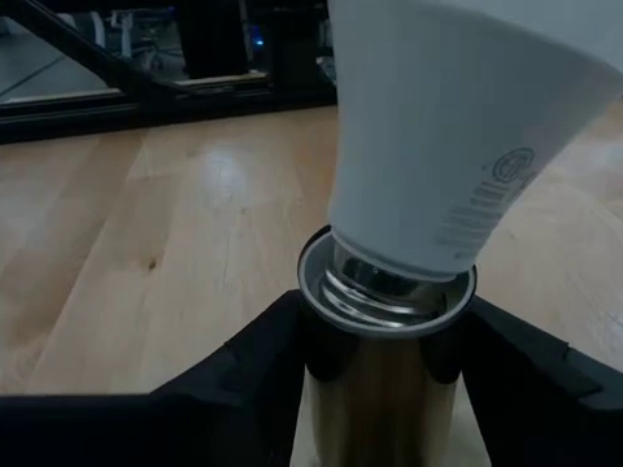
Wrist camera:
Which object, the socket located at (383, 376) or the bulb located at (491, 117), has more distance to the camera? the socket
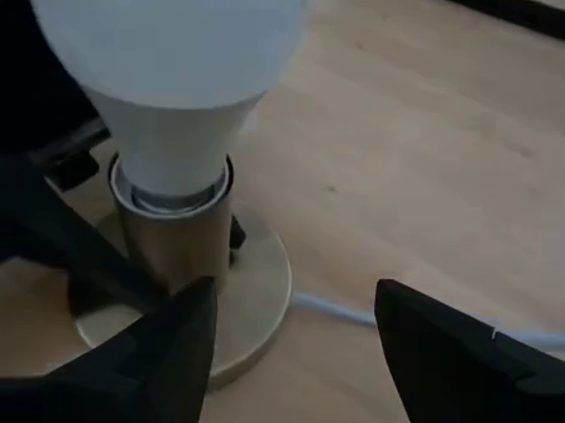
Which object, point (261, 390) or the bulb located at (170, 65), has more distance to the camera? point (261, 390)
